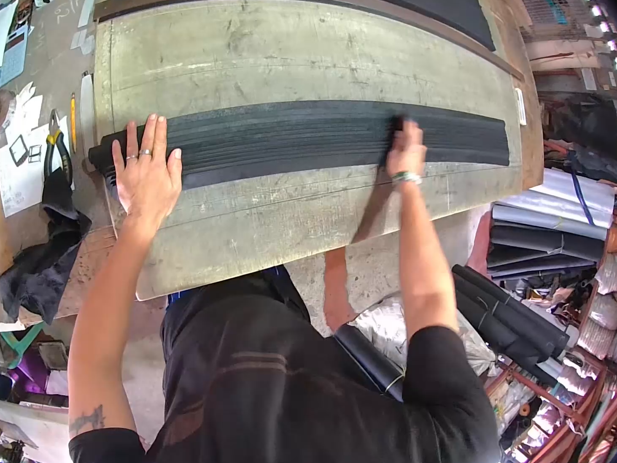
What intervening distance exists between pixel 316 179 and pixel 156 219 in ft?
0.977

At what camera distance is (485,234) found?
2.301 metres

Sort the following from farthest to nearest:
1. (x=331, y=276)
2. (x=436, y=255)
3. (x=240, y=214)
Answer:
(x=331, y=276), (x=240, y=214), (x=436, y=255)

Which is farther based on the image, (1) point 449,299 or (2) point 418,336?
(1) point 449,299

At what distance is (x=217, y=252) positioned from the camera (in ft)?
1.459

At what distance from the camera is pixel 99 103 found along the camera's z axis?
0.293 m

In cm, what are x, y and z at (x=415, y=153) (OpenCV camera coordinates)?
(23.5, -16.8, 51.5)

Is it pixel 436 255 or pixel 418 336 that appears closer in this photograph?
pixel 418 336

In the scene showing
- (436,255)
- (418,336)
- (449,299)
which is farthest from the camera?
(436,255)

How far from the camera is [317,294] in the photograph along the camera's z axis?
1563mm

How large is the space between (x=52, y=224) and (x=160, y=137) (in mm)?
254

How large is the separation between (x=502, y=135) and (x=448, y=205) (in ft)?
1.662

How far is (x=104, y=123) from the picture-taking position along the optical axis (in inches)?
12.06

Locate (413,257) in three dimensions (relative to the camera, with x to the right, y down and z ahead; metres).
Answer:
(0.175, 0.042, 0.404)

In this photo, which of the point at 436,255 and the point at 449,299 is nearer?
the point at 449,299

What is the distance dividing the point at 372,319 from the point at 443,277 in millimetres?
1429

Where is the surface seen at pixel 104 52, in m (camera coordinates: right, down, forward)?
(-0.352, -0.332, 0.270)

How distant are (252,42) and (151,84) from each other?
0.201m

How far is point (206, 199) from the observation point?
0.418 metres

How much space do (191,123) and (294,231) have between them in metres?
0.277

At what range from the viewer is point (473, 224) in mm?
2112

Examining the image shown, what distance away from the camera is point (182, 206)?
1.318ft

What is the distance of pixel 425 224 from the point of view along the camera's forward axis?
0.423 metres
